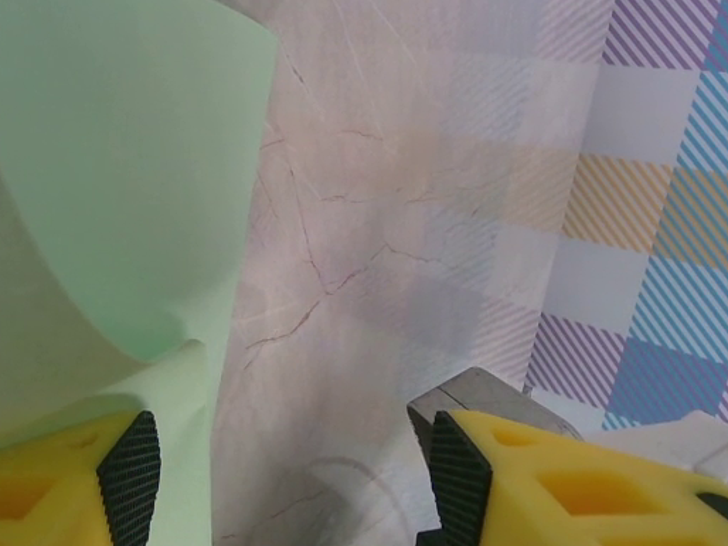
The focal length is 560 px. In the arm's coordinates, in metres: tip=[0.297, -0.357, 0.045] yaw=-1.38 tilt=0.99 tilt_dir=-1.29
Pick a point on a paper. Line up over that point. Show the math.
Paper: at (64, 102)
Going straight down, the gripper lands at: (178, 386)
Gap right in the image ≈ -0.015 m
Gap up in the image ≈ 0.056 m
Image right, in the arm's axes = (cos(yaw), sin(yaw)) = (cos(-1.38), sin(-1.38)) = (0.190, -0.982)
Image up, in the arm's axes = (-sin(yaw), cos(yaw)) = (0.982, 0.190)
Move = gap right × image right + gap up × image up = -0.015 × (0.190, -0.982) + 0.056 × (0.982, 0.190) = (0.052, 0.025) m
Goal = tip + move = (0.297, -0.357) + (0.052, 0.025) = (0.349, -0.332) m
Distance to move = √(0.052² + 0.025²) = 0.058 m
Lined up to begin with (within 0.02 m)? 0.058 ≥ 0.02, so no
